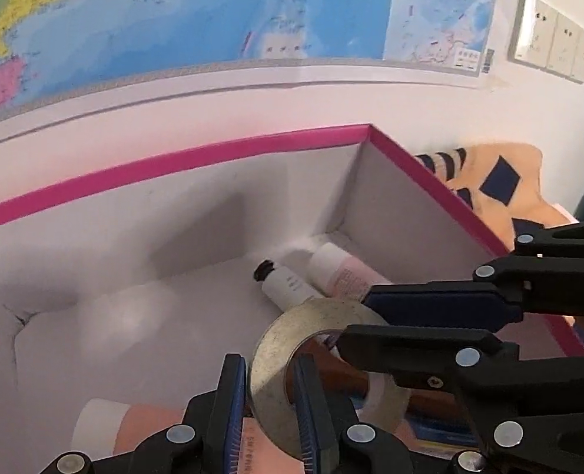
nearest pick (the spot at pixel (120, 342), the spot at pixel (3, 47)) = the spot at pixel (3, 47)
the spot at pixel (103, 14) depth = 16.1 centimetres
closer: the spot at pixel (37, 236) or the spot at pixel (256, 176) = the spot at pixel (37, 236)
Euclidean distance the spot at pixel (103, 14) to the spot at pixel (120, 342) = 21.1 centimetres
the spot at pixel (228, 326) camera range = 24.0 centimetres
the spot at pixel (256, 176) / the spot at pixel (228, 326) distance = 10.3 centimetres
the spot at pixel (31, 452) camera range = 14.9 centimetres
